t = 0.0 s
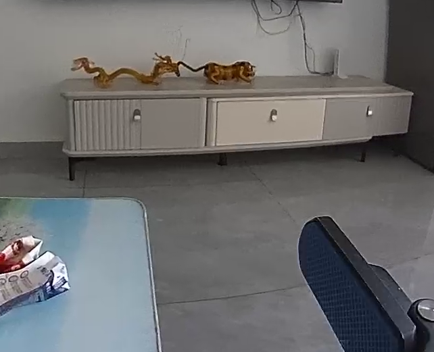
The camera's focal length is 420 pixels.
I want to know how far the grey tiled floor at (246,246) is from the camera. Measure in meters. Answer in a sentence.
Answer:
Looking through the camera, the grey tiled floor at (246,246) is about 1.37 meters away.
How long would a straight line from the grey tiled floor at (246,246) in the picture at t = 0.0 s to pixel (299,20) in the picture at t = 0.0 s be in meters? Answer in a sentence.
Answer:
The real-world distance between the grey tiled floor at (246,246) in the picture at t = 0.0 s and pixel (299,20) in the picture at t = 0.0 s is approximately 1.25 meters.
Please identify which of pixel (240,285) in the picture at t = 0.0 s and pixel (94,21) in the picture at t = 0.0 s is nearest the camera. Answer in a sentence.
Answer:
Of pixel (94,21) in the picture at t = 0.0 s and pixel (240,285) in the picture at t = 0.0 s, the one nearer the lens is pixel (240,285) in the picture at t = 0.0 s.
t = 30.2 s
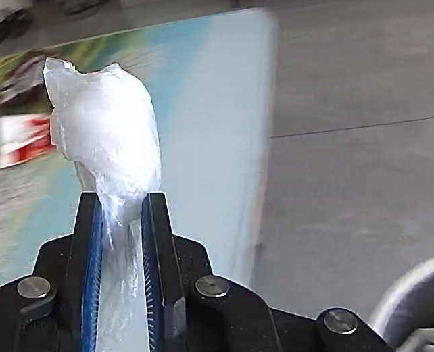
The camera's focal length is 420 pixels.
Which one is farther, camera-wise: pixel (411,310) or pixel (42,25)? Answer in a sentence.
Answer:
Between pixel (411,310) and pixel (42,25), the one lying at greater depth is pixel (42,25).
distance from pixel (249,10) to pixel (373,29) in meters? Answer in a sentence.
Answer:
The direct distance between pixel (249,10) and pixel (373,29) works out to 0.94 meters.
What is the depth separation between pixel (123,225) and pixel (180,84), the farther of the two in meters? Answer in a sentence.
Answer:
The depth gap between pixel (123,225) and the farther pixel (180,84) is 0.32 meters.
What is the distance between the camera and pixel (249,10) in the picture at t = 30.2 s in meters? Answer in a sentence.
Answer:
In camera coordinates, pixel (249,10) in the picture at t = 30.2 s has a depth of 0.52 meters.
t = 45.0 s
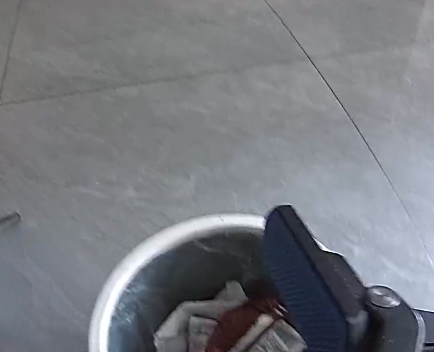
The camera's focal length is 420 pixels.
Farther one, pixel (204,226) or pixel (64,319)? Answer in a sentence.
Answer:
Comparing pixel (64,319) and pixel (204,226), the more distant object is pixel (64,319).
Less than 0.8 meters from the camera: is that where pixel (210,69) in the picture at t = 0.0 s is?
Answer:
No
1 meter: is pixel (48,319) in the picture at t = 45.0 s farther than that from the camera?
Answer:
No
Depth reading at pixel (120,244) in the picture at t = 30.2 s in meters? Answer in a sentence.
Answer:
From where the picture was taken, pixel (120,244) in the picture at t = 30.2 s is about 0.12 meters away.
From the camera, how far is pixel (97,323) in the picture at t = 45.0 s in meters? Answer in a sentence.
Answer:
Along the camera's viewing axis, pixel (97,323) in the picture at t = 45.0 s is 0.33 meters out.
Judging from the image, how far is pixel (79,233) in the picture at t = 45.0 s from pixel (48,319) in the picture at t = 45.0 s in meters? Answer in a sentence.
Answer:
The distance of pixel (79,233) in the picture at t = 45.0 s from pixel (48,319) in the picture at t = 45.0 s is about 0.16 meters.
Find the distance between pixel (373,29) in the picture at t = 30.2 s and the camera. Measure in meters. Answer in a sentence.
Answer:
Looking through the camera, pixel (373,29) in the picture at t = 30.2 s is about 1.28 meters away.
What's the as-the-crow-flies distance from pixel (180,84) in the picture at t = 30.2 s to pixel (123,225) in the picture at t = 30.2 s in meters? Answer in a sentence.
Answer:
A straight line from pixel (180,84) in the picture at t = 30.2 s to pixel (123,225) in the picture at t = 30.2 s would be 0.33 meters long.
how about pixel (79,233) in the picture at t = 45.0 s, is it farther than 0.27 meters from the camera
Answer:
Yes
